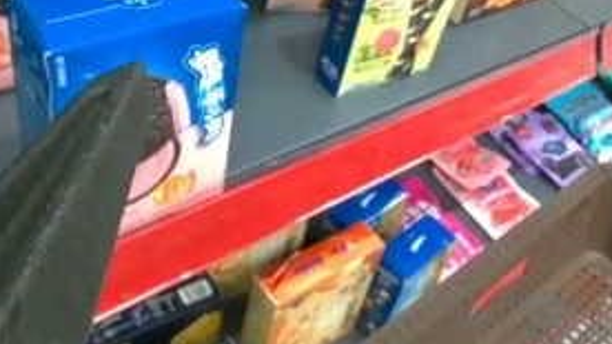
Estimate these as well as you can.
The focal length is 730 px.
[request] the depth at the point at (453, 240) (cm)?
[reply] 86.2cm.
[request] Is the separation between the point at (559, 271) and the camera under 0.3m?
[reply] No.
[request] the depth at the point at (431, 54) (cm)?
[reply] Maybe 55.5cm.
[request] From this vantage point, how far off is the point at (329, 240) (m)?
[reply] I'd say 0.788m.
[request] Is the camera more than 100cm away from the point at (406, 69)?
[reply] No.
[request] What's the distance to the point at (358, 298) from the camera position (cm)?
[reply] Roughly 87.2cm.
